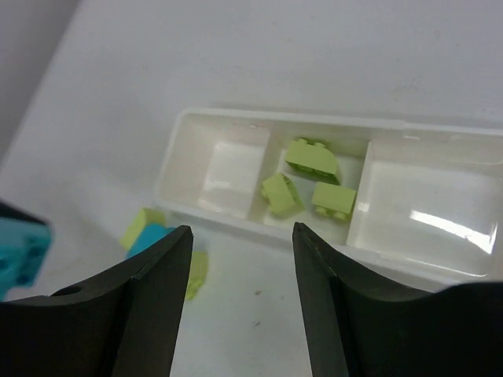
(1) in the image, relative to the long white plastic tray at <427, 180>, is the pale yellow-green lego at <147, 216> left or right?
Solution: left
(2) For the long white plastic tray at <427, 180> to end up at the green brick at <332, 200>, does it shift right or left?
Solution: left
(3) Is the width of the green brick at <332, 200> smaller than 1 cm? (Y/N)
Solution: N
